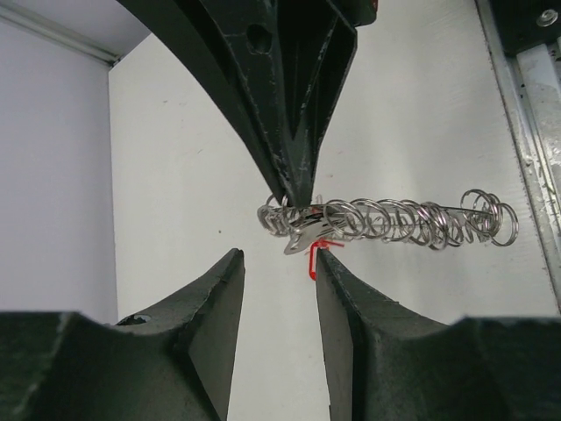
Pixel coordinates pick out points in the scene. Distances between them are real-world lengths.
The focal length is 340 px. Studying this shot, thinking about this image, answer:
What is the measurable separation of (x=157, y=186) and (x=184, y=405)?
1.983 ft

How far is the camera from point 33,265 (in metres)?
0.610

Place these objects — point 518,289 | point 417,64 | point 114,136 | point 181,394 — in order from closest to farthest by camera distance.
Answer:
point 181,394 → point 518,289 → point 417,64 → point 114,136

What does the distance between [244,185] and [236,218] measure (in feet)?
0.167

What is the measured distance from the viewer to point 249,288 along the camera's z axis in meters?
0.484

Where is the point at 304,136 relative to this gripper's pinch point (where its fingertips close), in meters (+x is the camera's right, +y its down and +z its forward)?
(0.010, -0.052, 0.002)

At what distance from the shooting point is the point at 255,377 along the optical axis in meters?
0.467

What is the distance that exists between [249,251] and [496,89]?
34.5cm

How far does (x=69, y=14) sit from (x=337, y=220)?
807 mm

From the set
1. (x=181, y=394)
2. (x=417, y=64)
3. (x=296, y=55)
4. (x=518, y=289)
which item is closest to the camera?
(x=181, y=394)

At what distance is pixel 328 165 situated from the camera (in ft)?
1.383

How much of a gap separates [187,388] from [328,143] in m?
0.385

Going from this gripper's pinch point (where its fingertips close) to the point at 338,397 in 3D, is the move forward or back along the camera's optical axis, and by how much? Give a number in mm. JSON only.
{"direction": "back", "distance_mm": 54}

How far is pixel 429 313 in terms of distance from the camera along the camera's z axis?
341mm

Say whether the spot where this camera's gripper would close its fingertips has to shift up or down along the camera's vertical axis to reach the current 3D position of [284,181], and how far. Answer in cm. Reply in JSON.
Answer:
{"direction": "up", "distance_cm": 3.2}

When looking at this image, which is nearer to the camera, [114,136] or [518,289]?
[518,289]

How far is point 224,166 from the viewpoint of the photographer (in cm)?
52.9

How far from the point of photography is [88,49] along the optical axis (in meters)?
0.768

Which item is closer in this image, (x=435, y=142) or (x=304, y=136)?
(x=304, y=136)

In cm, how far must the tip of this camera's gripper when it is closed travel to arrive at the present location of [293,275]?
29.8

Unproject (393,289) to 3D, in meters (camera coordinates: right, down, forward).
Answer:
(0.119, 0.081, 0.365)

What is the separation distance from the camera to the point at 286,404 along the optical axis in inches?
17.10

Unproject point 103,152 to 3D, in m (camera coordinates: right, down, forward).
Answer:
(-0.391, -0.136, 0.754)

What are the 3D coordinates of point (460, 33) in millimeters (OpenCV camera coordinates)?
(181, -181, 342)

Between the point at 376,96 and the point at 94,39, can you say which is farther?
the point at 94,39

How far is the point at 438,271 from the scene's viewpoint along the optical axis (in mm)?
339

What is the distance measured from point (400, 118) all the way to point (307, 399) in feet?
1.138
